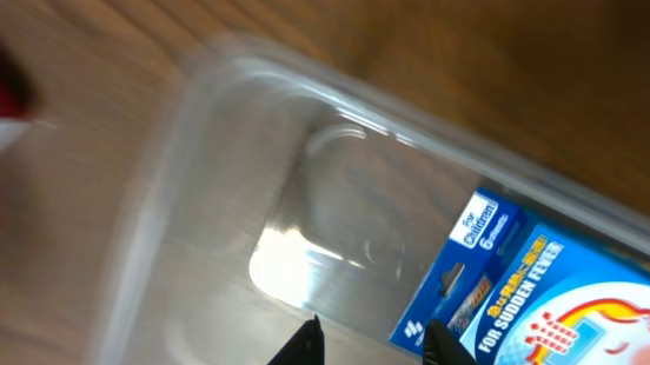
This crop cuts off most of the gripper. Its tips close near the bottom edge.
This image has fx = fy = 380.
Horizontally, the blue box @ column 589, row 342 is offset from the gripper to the right.
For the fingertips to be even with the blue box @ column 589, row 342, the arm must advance 0.055 m.
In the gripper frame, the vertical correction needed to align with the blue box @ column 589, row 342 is 0.050 m down.
